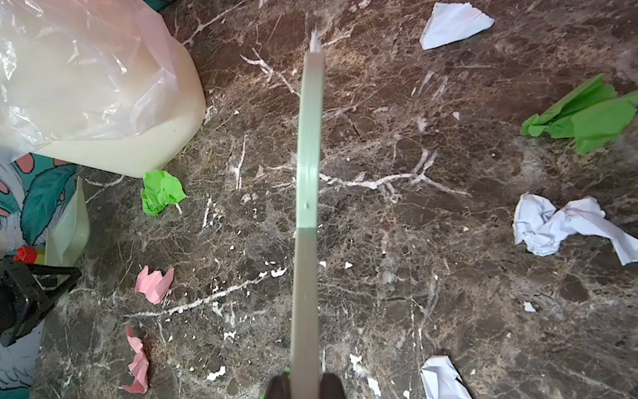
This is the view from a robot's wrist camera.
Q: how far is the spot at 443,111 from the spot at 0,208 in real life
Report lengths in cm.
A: ~80.0 cm
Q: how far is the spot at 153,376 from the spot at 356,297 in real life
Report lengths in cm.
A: ~31.2 cm
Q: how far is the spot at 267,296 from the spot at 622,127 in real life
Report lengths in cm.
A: ~32.9 cm
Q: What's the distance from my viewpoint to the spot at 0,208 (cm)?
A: ~65.3 cm
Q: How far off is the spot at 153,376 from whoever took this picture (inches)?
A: ~18.2 in
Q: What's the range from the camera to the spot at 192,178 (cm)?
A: ~50.8 cm
